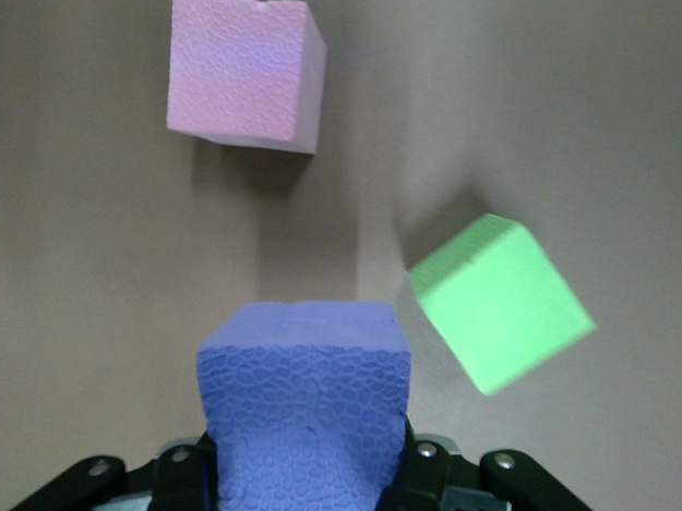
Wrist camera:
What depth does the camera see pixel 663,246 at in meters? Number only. 0.239
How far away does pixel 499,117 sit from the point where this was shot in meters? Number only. 0.238
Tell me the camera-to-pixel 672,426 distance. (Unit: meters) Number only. 0.255
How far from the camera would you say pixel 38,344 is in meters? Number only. 0.285
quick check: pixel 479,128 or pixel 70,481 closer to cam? pixel 70,481
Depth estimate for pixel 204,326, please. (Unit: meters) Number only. 0.272
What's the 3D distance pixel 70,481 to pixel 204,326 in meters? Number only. 0.171
